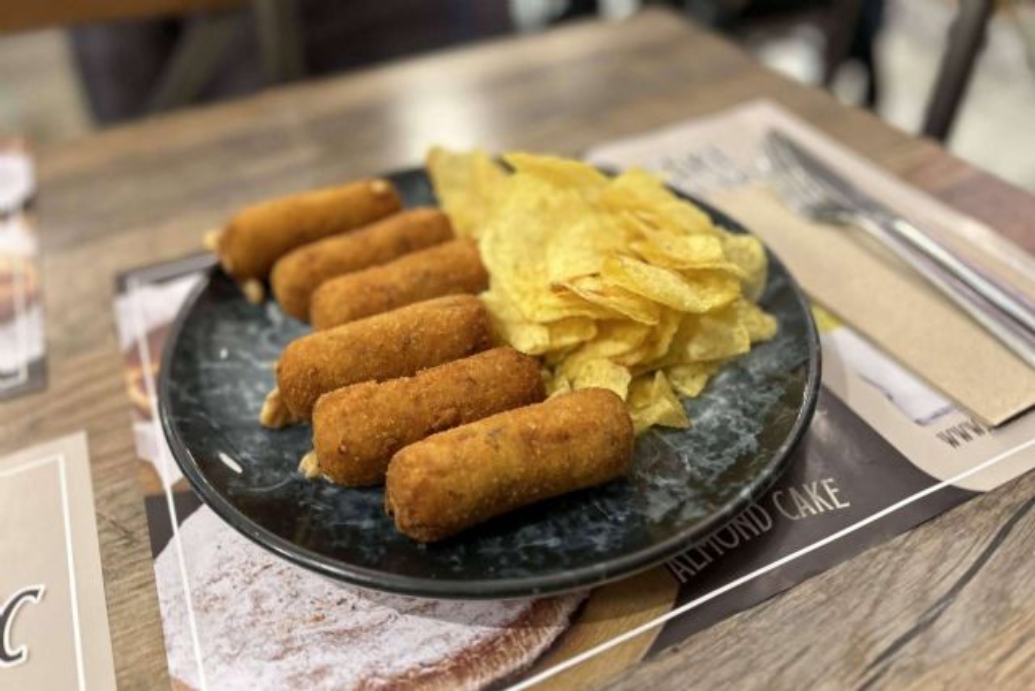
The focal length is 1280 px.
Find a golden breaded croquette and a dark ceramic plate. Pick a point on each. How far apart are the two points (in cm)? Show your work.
Golden breaded croquette: pixel (508, 463), depth: about 43.0 cm
Dark ceramic plate: pixel (505, 544), depth: about 43.0 cm
Gap across the image: about 2.7 cm
Depth gap = 43.0 - 43.0 = 0.0 cm
Total distance = sqrt(gap across the image^2 + depth gap^2) = sqrt(2.7^2 + 0.0^2) = 2.7 cm
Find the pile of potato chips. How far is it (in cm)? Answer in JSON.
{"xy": [605, 275], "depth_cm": 49.1}
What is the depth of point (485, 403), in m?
0.465
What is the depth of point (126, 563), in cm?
46.8
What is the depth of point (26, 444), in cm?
52.6
